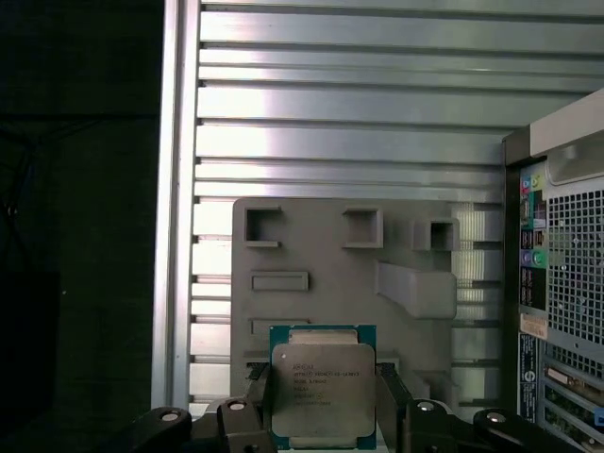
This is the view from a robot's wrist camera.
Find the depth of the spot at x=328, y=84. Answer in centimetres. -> About 38.1 cm.
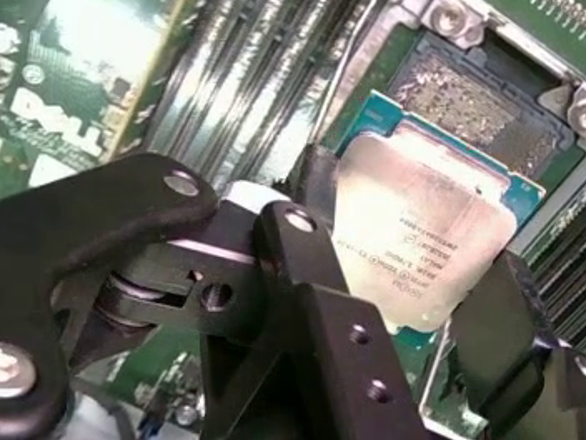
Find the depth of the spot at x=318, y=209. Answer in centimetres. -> About 12.7 cm.
